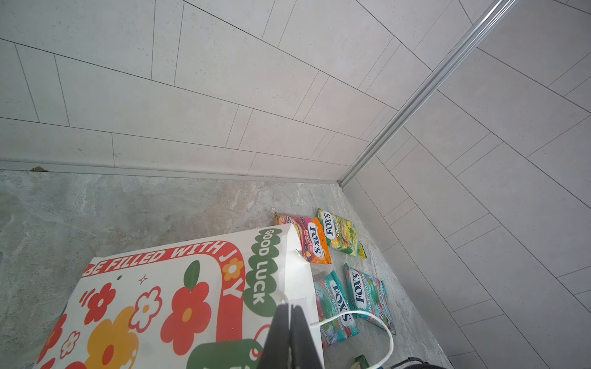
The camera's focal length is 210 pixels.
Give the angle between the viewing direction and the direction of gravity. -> 56 deg
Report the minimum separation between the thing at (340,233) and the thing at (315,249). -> 2.1 centimeters
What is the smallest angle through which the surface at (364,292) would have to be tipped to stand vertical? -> 88 deg
